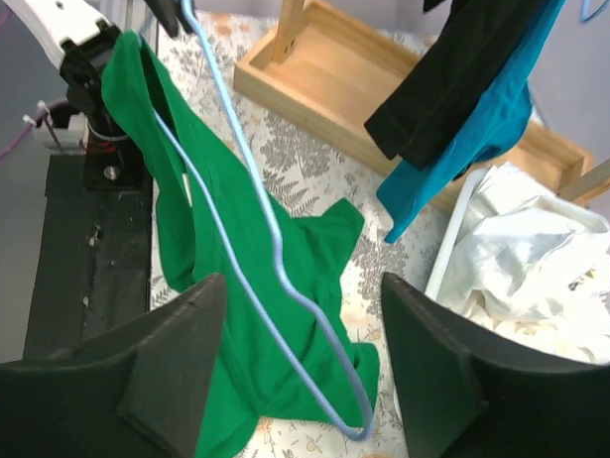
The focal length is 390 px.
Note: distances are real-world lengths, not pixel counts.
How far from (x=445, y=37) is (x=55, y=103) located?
1.710ft

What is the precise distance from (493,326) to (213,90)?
0.510 m

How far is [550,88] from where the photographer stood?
76.9cm

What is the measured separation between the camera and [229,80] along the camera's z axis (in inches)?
24.61

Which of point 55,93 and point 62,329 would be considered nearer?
point 62,329

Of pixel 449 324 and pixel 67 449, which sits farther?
pixel 449 324

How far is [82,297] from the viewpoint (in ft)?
1.441

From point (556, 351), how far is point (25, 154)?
66.5 centimetres

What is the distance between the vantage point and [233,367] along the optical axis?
0.389 m

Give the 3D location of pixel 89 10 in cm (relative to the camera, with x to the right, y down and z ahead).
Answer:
(-23.1, -23.5, 41.6)

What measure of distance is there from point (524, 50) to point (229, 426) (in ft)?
1.367

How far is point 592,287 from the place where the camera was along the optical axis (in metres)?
0.401

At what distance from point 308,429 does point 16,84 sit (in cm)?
60.1

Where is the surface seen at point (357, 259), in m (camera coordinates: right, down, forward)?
(0.072, 0.041, 0.533)

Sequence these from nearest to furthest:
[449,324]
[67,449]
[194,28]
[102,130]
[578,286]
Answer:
[67,449] < [449,324] < [194,28] < [578,286] < [102,130]

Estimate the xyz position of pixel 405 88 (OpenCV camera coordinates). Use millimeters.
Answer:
(78, -110, 304)

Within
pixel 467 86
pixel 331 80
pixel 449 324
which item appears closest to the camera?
pixel 449 324

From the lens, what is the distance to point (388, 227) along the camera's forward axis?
566 millimetres

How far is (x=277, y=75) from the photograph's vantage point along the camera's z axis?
2.114 ft

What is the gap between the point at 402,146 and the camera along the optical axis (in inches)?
11.77

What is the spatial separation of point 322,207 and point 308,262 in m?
0.123

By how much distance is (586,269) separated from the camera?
38.7 cm

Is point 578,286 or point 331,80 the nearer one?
point 578,286
